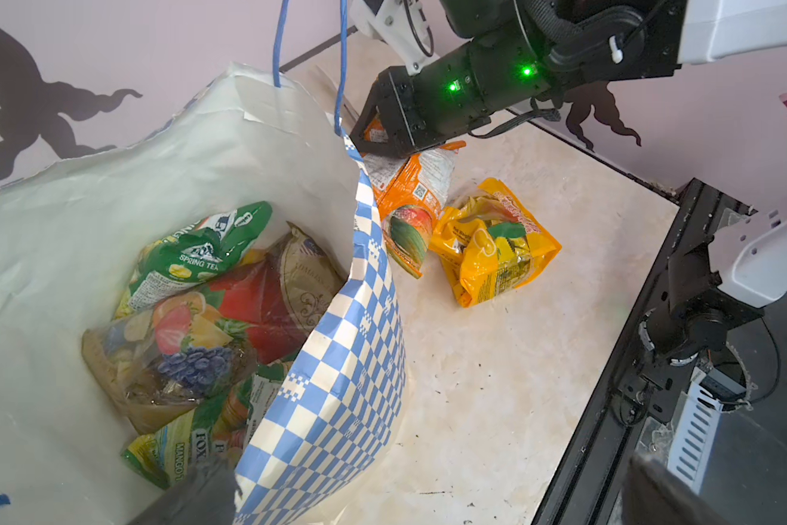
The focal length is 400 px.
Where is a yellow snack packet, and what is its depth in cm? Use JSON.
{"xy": [490, 242], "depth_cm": 47.0}
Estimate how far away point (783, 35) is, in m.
0.231
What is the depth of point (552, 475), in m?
0.428
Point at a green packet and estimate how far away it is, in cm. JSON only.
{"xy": [199, 251], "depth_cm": 36.1}
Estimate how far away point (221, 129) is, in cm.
34.3
